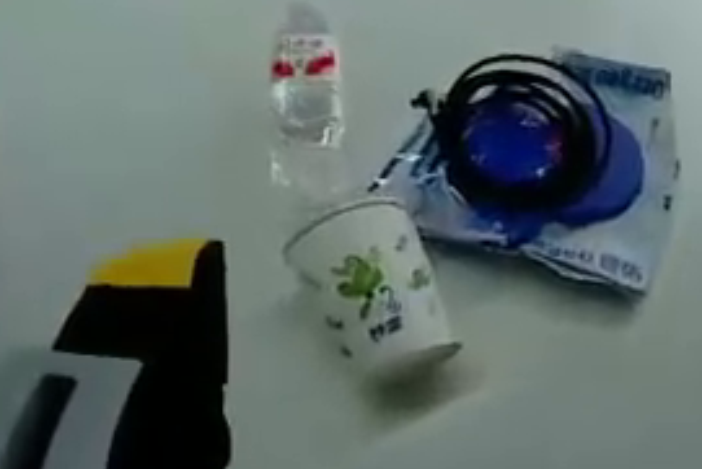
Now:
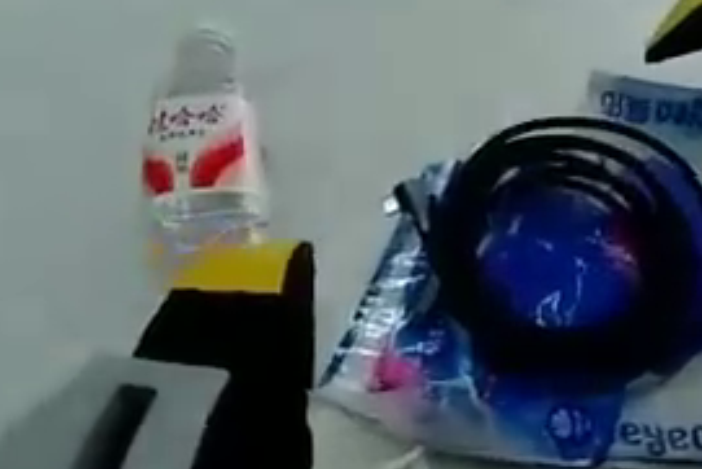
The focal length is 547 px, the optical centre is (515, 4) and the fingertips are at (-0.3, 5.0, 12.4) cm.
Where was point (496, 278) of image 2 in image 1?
[472, 149]
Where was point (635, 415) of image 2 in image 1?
[548, 240]
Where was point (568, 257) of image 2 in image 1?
[517, 141]
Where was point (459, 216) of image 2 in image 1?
[455, 112]
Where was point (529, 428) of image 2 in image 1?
[479, 226]
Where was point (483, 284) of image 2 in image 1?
[464, 151]
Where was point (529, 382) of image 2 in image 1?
[484, 205]
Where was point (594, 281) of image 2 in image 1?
[531, 155]
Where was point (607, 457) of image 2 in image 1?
[521, 248]
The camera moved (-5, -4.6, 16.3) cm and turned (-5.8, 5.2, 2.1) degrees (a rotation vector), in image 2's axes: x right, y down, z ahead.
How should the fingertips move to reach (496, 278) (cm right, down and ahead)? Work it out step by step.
Same point in image 1: (472, 149)
Lens distortion: too large to triangulate
Depth ≈ 19.8 cm
Right of the camera ≈ -0.8 cm
Down from the camera ≈ 10.9 cm
From the fingertips = (right, down, depth) - fingertips = (-0.8, 10.9, 19.8) - (-0.3, 5.0, 12.4) = (-0.5, 5.9, 7.4) cm
Between the fingers? no
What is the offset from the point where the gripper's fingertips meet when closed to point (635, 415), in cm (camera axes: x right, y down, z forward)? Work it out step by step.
Same point in image 1: (548, 240)
Lens distortion: too large to triangulate
Depth ≈ 16.0 cm
Right of the camera ≈ 4.6 cm
Down from the camera ≈ 15.5 cm
From the fingertips = (right, down, depth) - fingertips = (4.6, 15.5, 16.0) - (-0.3, 5.0, 12.4) = (4.9, 10.5, 3.6) cm
Between the fingers? no
